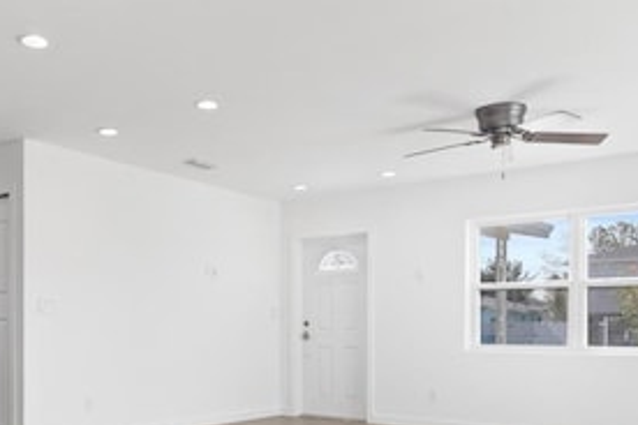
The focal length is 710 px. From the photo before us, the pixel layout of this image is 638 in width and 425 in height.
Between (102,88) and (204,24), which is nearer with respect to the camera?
(204,24)

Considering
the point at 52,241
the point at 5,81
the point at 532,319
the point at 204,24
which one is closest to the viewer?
the point at 204,24

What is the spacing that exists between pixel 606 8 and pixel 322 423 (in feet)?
16.8

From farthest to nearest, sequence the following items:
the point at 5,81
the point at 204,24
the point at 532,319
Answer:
the point at 532,319 → the point at 5,81 → the point at 204,24

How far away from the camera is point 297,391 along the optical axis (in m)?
8.37

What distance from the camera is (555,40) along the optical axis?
13.5 feet

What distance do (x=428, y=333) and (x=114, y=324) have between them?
3.24 metres

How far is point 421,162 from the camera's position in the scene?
690 cm

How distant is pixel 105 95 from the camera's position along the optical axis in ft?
15.3

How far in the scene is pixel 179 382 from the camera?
692 cm

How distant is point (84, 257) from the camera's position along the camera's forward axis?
6055 millimetres

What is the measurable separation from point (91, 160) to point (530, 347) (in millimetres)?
4469

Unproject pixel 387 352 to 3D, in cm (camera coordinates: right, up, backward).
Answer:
(71, -152, -770)

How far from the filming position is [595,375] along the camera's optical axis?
6647 millimetres

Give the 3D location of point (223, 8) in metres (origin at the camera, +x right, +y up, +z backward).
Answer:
(-0.47, 0.94, -3.51)

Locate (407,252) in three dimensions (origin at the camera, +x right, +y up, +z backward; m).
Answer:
(0.90, -0.46, -7.74)

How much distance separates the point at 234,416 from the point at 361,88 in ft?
14.1

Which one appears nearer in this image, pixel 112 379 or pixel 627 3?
pixel 627 3

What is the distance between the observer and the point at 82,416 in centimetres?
580

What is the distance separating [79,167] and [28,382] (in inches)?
75.8

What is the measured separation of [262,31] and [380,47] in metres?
0.68

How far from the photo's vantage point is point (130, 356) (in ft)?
21.0
